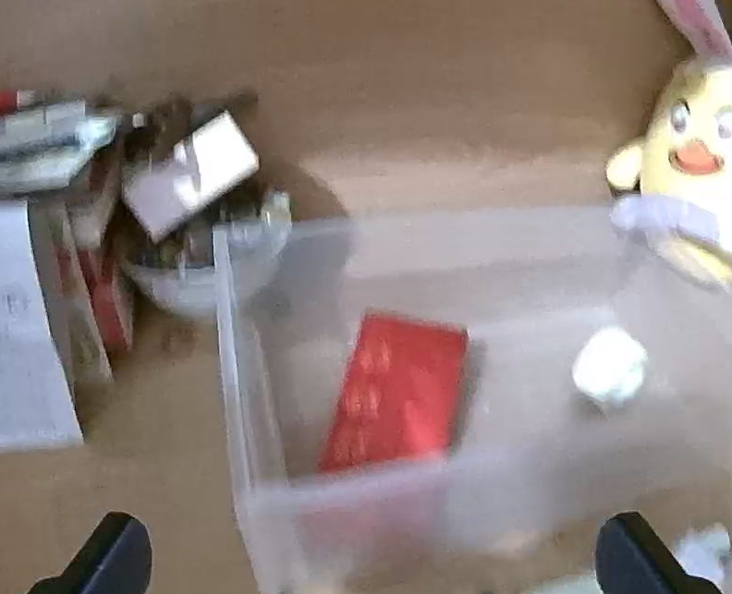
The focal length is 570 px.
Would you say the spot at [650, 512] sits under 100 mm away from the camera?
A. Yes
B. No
B. No
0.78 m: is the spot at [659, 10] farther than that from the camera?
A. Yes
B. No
B. No
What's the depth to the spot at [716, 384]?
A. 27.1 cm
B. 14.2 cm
A. 27.1 cm
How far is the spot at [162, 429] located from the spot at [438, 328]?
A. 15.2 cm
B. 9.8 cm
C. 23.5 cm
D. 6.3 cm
A. 15.2 cm
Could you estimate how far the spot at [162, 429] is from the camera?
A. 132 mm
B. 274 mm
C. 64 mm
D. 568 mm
B. 274 mm
